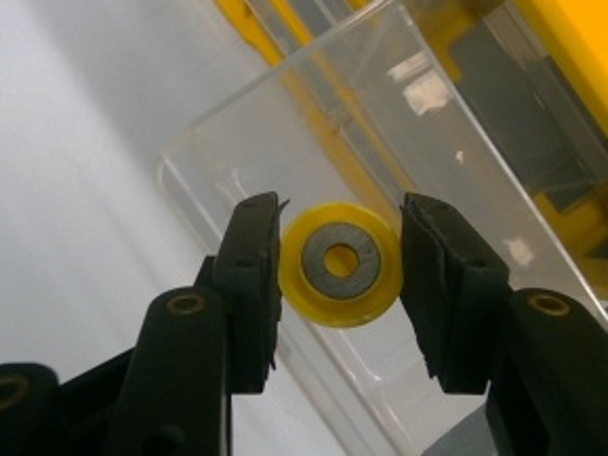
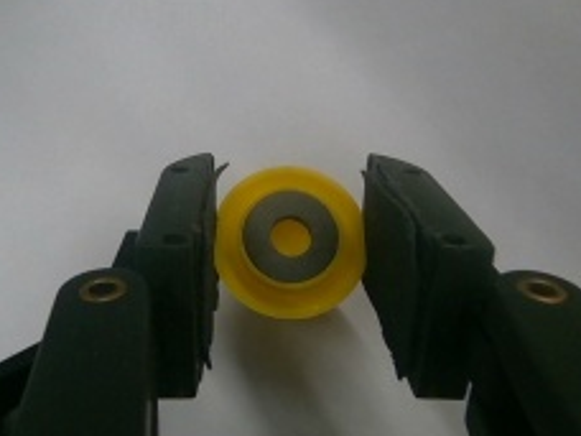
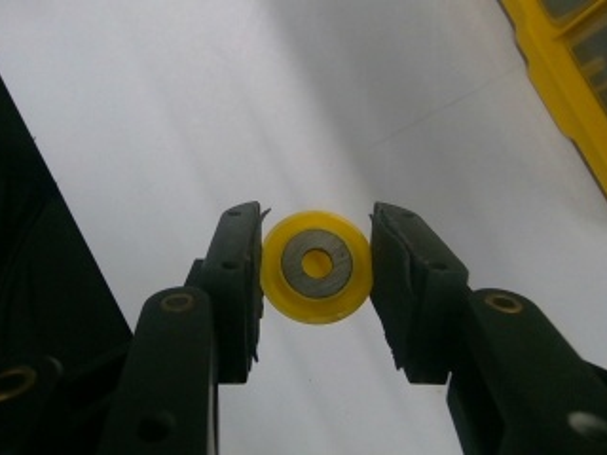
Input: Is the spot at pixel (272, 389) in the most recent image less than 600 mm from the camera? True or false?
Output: true
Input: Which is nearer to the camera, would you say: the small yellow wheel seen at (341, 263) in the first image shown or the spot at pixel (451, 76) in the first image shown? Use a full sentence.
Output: Comparing the small yellow wheel seen at (341, 263) in the first image shown and the spot at pixel (451, 76) in the first image shown, the smaller distance from the camera belongs to the small yellow wheel seen at (341, 263) in the first image shown.
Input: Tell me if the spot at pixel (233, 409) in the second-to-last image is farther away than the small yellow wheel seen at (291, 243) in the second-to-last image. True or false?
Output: true
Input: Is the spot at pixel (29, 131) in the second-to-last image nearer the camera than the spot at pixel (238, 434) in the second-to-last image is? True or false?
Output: false
